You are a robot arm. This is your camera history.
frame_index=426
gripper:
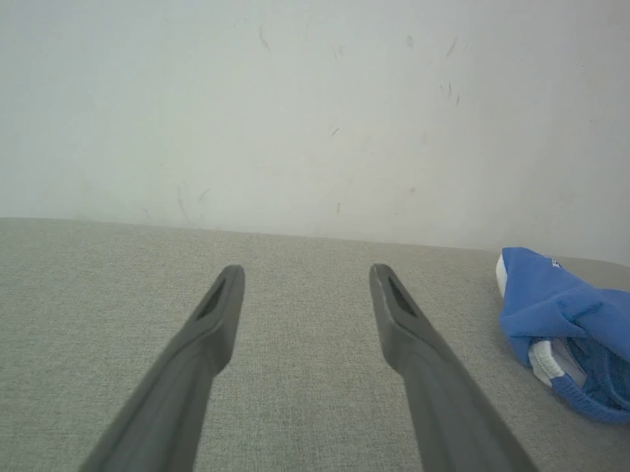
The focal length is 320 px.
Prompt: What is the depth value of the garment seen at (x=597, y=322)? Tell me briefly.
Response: The depth of the garment seen at (x=597, y=322) is 0.208 m.

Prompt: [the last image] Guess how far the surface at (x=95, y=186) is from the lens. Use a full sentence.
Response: Along the camera's viewing axis, the surface at (x=95, y=186) is 0.510 m out.

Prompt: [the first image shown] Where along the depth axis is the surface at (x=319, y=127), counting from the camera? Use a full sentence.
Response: The camera is separated from the surface at (x=319, y=127) by 0.501 m.

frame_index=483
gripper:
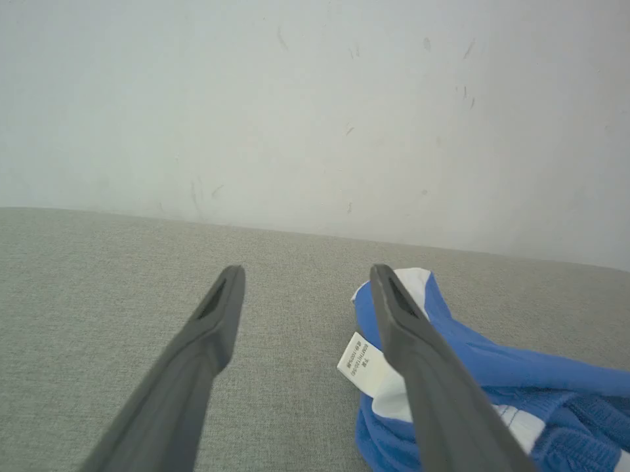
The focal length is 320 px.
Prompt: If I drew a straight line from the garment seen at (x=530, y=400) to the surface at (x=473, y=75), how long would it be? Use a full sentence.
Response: Going straight from the garment seen at (x=530, y=400) to the surface at (x=473, y=75) covers 0.468 m.

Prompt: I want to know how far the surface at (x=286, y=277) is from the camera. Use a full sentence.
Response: The estimated depth of the surface at (x=286, y=277) from the camera is 0.328 m.

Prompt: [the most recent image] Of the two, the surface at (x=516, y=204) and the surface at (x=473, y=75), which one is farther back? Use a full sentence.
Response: Of the surface at (x=516, y=204) and the surface at (x=473, y=75), the camera is farther from the surface at (x=516, y=204).

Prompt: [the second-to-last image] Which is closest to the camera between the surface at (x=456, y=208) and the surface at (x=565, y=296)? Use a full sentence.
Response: Between the surface at (x=565, y=296) and the surface at (x=456, y=208), the nearer to the camera turns out to be the surface at (x=565, y=296).

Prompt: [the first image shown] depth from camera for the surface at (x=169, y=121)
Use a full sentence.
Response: The surface at (x=169, y=121) has a depth from the camera of 0.474 m.

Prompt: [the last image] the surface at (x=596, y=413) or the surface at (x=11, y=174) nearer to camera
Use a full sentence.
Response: In the comparison between the surface at (x=596, y=413) and the surface at (x=11, y=174), the closer to the camera is the surface at (x=596, y=413).

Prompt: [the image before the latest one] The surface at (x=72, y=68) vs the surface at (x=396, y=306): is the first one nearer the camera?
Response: Nope

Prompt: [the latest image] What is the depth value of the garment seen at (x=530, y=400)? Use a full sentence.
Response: Along the camera's viewing axis, the garment seen at (x=530, y=400) is 0.166 m out.

